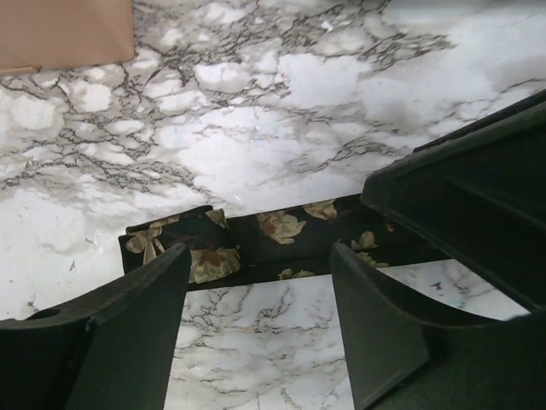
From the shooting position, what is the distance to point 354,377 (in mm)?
110

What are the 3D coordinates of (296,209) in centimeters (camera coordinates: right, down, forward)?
(1.3, 0.0, 21.1)

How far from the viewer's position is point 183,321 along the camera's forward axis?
0.22m

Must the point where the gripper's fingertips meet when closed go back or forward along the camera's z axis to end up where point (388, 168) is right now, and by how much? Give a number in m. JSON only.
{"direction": "back", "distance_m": 0.019}

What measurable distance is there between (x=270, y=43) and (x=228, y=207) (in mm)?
121

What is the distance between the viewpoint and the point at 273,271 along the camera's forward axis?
21.2cm

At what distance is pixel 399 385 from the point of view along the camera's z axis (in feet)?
0.23

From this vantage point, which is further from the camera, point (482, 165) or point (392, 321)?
point (482, 165)

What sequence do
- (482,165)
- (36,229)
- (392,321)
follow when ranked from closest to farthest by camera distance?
(392,321)
(482,165)
(36,229)

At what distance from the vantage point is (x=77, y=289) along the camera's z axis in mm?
219

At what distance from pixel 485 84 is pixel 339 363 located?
0.706ft

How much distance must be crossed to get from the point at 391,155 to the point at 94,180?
0.668 feet

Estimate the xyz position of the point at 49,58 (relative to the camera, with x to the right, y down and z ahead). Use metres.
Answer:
(-0.154, -0.102, 0.224)

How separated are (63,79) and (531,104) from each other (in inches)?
10.94

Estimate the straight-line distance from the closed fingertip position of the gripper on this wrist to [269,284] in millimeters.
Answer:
76

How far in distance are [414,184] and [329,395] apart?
0.15 m

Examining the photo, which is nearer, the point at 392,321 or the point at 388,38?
the point at 392,321

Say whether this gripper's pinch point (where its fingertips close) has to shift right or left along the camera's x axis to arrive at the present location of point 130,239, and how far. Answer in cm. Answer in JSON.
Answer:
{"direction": "left", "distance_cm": 7.2}

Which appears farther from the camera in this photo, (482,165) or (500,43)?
(500,43)

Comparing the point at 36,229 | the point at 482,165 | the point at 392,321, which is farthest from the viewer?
the point at 36,229

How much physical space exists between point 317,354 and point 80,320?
17.5cm

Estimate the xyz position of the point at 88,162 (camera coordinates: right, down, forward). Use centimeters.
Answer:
(-12.9, -3.2, 22.9)

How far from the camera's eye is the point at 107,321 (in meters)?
0.08

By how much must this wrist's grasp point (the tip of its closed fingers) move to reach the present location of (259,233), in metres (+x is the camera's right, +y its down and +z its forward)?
(-0.003, -0.004, 0.061)

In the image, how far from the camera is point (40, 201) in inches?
8.89

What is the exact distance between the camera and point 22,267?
0.724 feet

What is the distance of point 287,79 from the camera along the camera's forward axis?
0.769 feet
